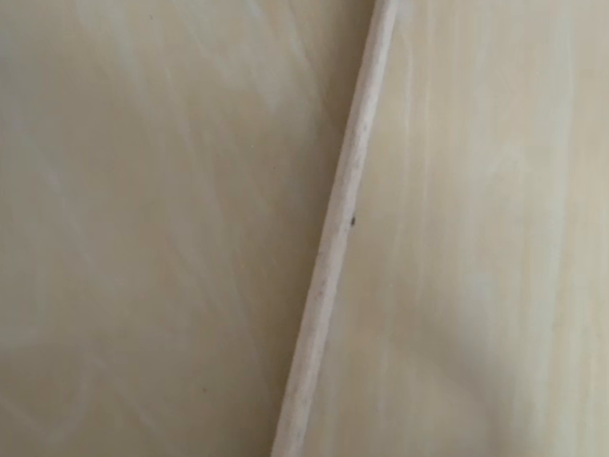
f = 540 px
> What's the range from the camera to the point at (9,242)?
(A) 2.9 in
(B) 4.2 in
B
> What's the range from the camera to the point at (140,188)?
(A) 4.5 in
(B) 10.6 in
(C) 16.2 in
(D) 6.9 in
A
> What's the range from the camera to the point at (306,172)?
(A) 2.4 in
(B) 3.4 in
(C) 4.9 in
C
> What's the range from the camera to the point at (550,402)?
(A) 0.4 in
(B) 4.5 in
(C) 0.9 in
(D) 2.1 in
B
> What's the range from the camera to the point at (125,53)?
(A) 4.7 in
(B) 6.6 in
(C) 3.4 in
A
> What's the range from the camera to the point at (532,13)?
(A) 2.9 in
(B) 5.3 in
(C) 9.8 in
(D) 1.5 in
B
